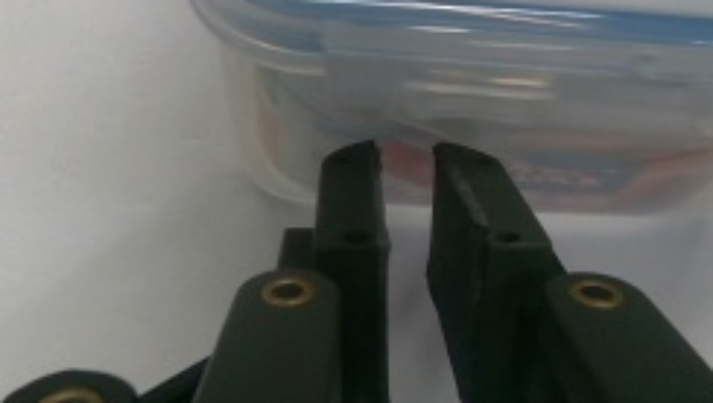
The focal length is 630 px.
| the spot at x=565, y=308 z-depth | 7 centimetres |
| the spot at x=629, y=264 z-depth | 14 centimetres |
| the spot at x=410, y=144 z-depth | 10 centimetres |
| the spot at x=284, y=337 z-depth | 7 centimetres |
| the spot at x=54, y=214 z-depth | 13 centimetres |
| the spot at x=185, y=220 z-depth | 13 centimetres |
